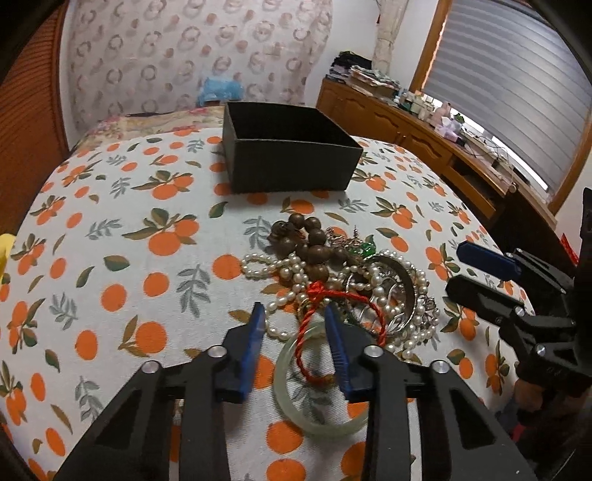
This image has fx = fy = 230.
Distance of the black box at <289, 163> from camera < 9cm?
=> No.
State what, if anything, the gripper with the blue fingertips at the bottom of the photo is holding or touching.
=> Its blue fingertips are at the pile of bracelets and beads, around the red cord.
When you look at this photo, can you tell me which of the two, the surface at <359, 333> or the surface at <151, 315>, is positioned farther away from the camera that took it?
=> The surface at <151, 315>.
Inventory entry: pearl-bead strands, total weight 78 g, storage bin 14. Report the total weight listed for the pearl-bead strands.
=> The listed total weight is 78 g.
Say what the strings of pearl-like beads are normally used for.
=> Wearing as jewelry
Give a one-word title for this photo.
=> Jewelry
